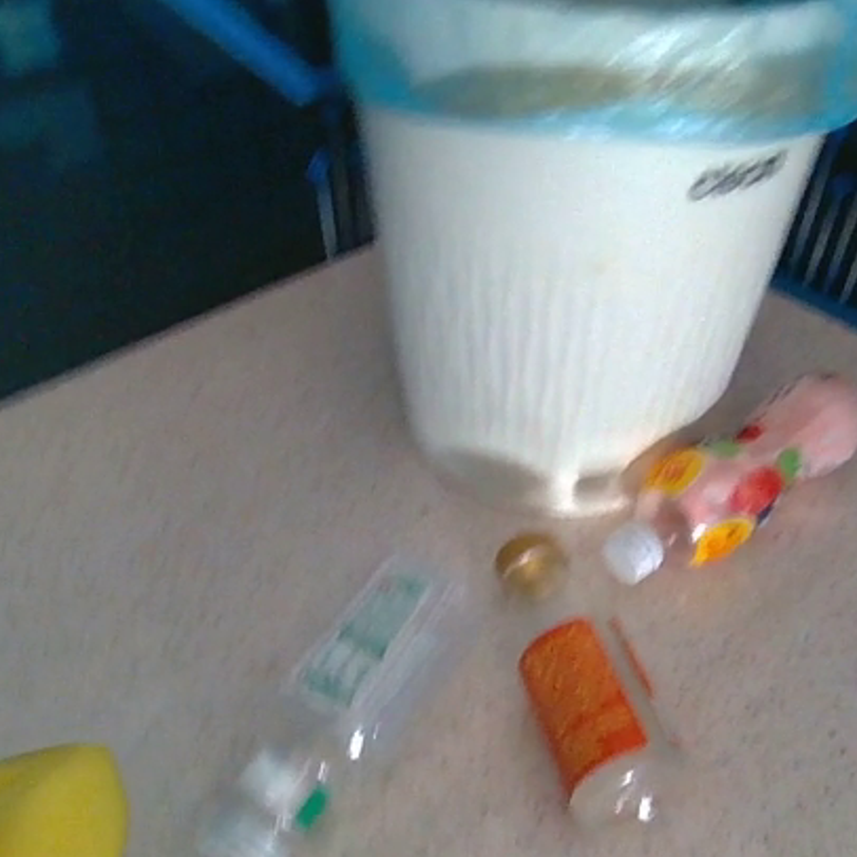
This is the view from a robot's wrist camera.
Looking at this frame, how far are the fingertips from the small gold cap at [530, 560]?
=> 36.0 centimeters
Looking at this frame, how far are the fingertips from the green label at [343, 708]?
=> 29.1 centimeters
Looking at this frame, how far are the fingertips from the bin at [575, 305]?
=> 34.1 centimeters
